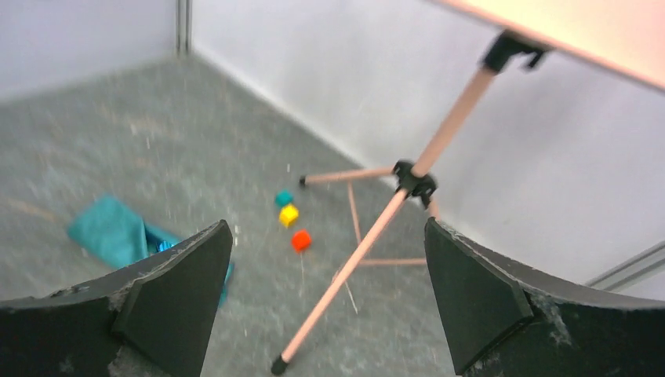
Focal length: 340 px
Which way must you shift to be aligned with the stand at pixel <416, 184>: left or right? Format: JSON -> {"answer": "right"}
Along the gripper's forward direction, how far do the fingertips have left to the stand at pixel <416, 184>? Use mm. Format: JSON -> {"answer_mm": 198}
